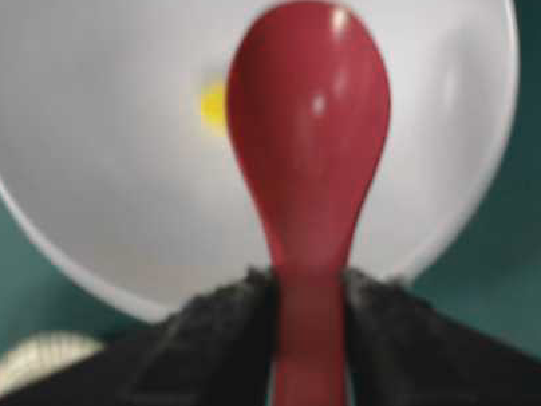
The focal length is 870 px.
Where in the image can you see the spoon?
(307, 122)

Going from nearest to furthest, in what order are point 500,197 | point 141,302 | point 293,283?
point 293,283, point 141,302, point 500,197

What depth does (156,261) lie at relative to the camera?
11.13 inches

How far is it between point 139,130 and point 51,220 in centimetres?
5.2

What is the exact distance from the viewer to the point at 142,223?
0.959 ft

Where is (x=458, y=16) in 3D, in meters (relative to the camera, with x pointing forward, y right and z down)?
(0.266, 0.057, -0.057)

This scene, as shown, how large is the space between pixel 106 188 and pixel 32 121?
0.032 meters

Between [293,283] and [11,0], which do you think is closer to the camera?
[293,283]

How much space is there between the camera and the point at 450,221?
0.798 feet

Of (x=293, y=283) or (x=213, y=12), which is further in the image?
(x=213, y=12)

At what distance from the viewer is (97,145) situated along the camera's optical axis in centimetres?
29.7

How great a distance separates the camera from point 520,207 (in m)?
0.314

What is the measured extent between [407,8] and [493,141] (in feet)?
0.224

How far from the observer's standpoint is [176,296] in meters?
0.272

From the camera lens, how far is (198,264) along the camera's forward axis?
0.938 feet

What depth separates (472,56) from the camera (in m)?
0.260

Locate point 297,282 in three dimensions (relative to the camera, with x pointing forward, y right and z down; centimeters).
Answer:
(16.5, 0.5, 1.5)

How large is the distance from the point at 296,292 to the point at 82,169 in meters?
0.145
